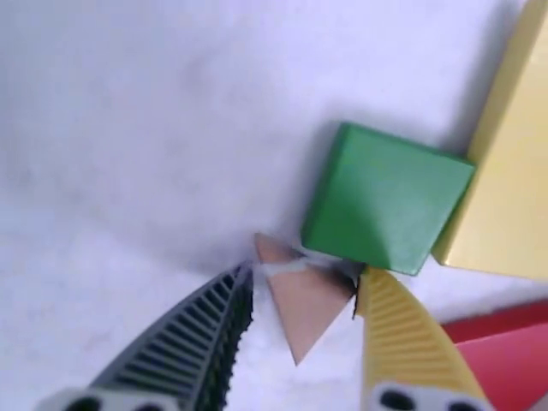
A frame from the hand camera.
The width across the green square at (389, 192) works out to 3.9 cm.
